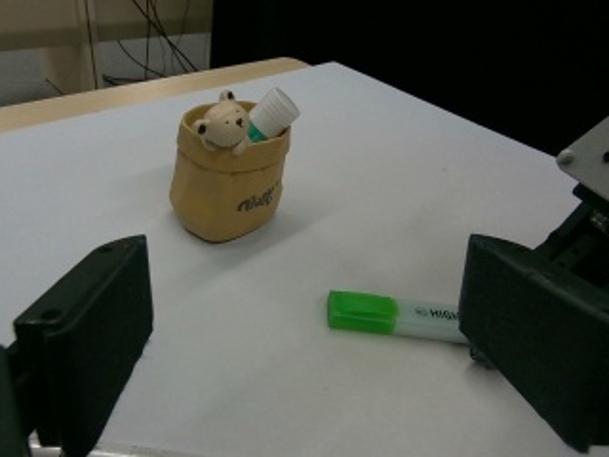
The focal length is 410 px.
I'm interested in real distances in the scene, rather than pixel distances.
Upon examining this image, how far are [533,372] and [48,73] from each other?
7.394 feet

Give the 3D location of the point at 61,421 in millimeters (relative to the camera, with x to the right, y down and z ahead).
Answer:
(-39, 31, 63)

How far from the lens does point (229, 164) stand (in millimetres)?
257

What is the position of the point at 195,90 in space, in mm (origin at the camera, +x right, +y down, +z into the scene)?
(-146, -184, 540)

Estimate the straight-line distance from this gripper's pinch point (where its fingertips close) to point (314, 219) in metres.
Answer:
0.227

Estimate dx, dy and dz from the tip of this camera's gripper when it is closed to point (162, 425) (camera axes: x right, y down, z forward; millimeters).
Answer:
(-69, 86, 78)

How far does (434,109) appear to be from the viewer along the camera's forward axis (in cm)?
57.9

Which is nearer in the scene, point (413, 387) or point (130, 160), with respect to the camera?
point (413, 387)

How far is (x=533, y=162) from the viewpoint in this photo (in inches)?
19.57

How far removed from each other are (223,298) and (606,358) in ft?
0.713

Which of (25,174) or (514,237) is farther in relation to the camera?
(514,237)

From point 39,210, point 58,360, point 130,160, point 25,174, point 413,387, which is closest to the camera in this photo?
point 58,360

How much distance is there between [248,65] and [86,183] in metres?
0.405

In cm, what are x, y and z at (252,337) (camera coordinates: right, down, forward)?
(-3.1, 6.4, 24.0)

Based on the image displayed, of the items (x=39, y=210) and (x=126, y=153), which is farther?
(x=126, y=153)

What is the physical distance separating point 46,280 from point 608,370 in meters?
0.270

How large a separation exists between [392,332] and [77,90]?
72.88 inches

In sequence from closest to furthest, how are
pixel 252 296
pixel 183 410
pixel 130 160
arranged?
pixel 183 410 < pixel 252 296 < pixel 130 160

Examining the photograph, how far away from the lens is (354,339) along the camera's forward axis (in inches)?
10.01

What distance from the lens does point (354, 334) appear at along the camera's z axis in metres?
0.257

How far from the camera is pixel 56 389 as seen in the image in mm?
61

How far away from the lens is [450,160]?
1.530ft

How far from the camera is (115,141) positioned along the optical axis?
1.236 feet

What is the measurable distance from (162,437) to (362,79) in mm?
570

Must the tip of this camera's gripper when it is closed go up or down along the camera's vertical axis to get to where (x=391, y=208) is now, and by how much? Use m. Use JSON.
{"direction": "up", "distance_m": 0.025}

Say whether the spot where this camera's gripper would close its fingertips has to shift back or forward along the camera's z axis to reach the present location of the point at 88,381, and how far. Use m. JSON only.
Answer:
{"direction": "back", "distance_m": 0.049}

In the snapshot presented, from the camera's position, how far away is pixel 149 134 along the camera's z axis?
0.398 m
